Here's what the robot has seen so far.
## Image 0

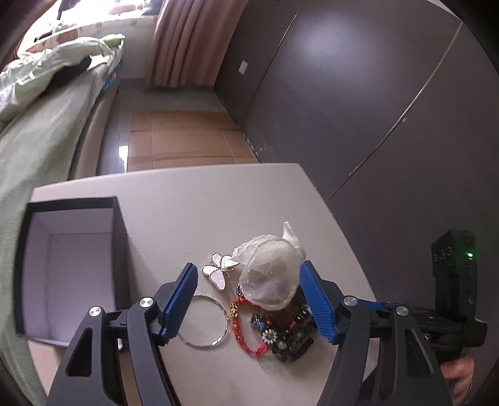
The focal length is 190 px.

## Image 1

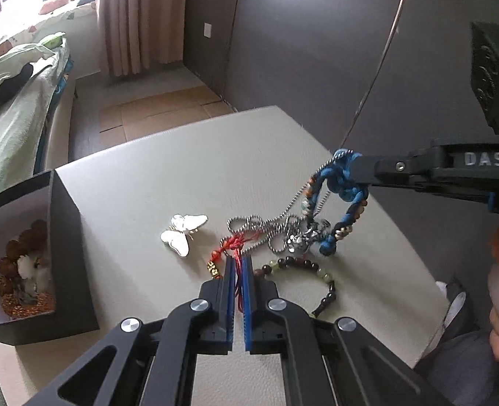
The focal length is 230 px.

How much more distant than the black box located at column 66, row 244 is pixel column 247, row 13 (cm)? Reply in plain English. Roughly 59.0cm.
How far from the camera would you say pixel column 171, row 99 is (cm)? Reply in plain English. The depth is 110.6cm.
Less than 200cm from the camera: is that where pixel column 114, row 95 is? yes
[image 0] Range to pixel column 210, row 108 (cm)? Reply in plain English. Roughly 122.2cm.
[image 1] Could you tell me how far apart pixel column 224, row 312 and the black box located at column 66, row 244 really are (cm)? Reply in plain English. About 12.4cm, straight-line.
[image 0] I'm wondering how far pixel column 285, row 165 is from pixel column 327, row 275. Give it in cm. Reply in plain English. Approximately 19.1cm.
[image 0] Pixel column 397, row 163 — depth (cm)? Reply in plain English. About 42.9cm from the camera.
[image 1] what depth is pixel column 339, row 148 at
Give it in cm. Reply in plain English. Around 65.2cm.
